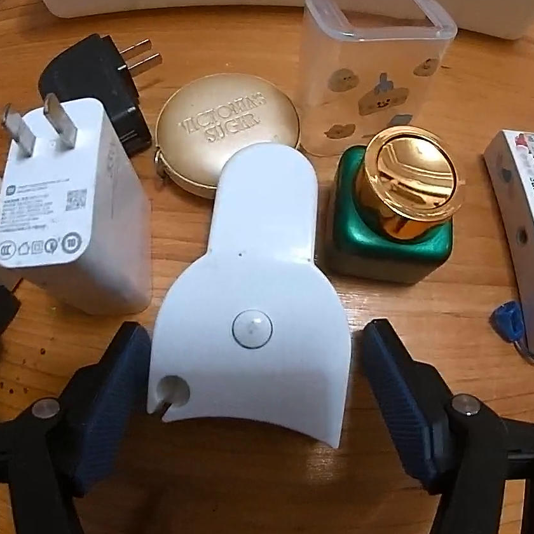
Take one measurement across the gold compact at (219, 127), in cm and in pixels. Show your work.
Real size ≈ 5.3 cm
Edges: (157, 167), (280, 90)
Apparent size = √((280 − 157)² + (167 − 90)²) = 145 px
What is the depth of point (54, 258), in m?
0.075
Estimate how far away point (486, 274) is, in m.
0.128
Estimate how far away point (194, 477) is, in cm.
10.2
